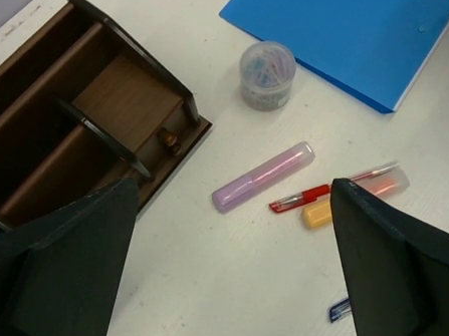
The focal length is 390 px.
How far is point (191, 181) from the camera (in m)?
0.419
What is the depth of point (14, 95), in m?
0.331
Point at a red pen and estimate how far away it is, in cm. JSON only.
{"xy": [303, 198], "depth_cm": 40.5}
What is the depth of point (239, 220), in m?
0.405
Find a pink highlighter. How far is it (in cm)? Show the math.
Position in the image: (297, 157)
Edges: (215, 204), (312, 149)
Span in the image = √((312 - 215)² + (204 - 149)²) = 112 px
Physical span ≈ 11.8 cm
Distance = focal length · physical span / span in the image = 390 · 11.8 / 112 = 41.1 cm
